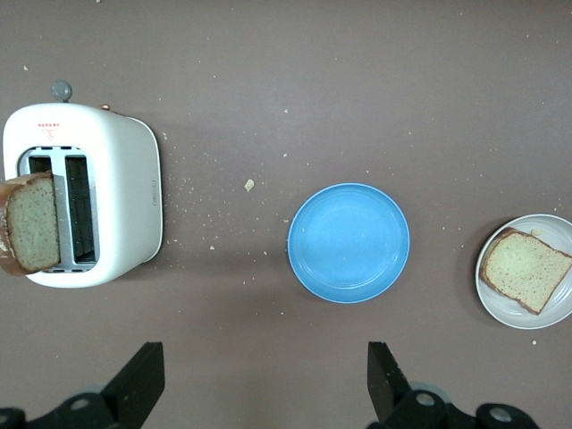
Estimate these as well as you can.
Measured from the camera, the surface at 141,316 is 23in away.
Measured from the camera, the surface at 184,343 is 24in away.
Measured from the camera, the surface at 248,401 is 24in away.
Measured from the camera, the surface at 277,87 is 22in away.
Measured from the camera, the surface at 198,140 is 22in away.
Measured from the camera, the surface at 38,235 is 15in away.
